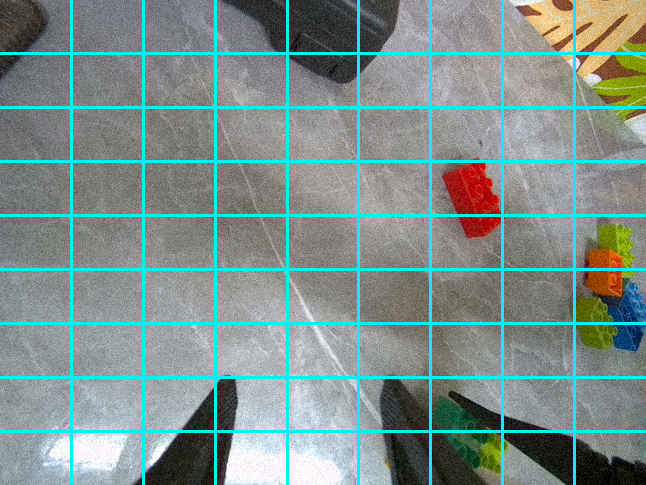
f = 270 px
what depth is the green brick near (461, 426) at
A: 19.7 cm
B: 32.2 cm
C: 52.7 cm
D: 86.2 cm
A
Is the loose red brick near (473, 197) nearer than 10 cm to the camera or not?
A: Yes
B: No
B
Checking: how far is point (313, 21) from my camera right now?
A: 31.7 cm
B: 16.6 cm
B
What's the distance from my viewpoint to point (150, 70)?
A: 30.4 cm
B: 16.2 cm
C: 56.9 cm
B
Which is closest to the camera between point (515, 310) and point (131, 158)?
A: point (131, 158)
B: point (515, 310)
A
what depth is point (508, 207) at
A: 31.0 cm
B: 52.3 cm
A
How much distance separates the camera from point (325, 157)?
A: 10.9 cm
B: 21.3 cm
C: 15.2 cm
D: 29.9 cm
B
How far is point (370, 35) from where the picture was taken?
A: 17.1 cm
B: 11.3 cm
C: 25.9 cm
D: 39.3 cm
A
